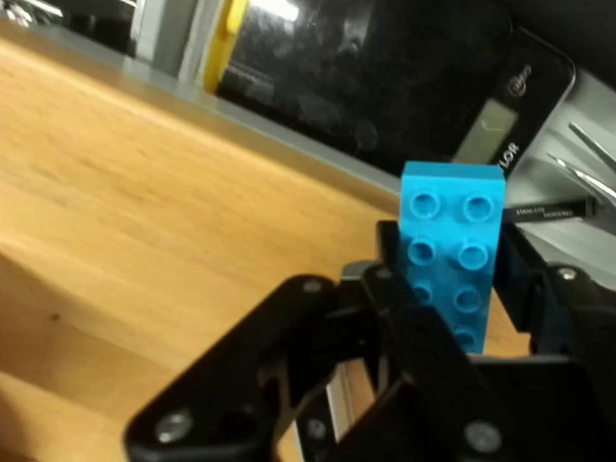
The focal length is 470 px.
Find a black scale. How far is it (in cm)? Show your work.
Location: (403, 79)
Opposite edges: (218, 87), (570, 87)
Size in pixels = 570 - 218 = 352 px
Actual size ~ 24.0 cm
Depth = focal length * actual size / size in pixels = 470 * 24.0 / 352 = 32.0 cm
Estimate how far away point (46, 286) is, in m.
0.243
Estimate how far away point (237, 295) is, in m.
0.236
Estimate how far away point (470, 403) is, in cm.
7.7
